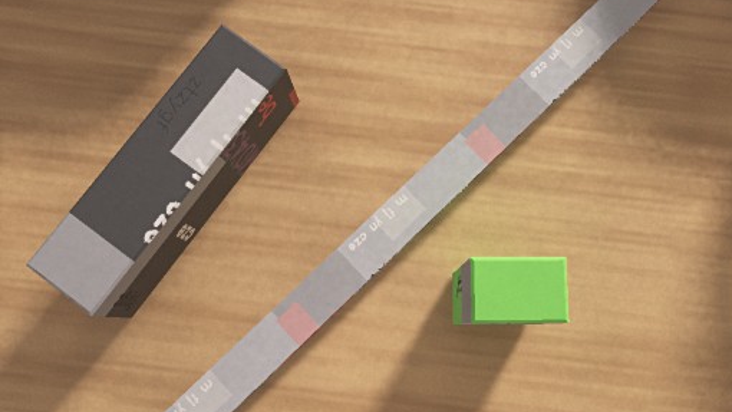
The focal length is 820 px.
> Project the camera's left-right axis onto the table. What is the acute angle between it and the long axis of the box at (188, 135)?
54°
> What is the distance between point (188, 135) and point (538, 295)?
11 centimeters
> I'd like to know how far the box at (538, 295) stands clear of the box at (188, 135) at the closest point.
7 centimeters
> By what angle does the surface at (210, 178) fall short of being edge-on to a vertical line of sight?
0°
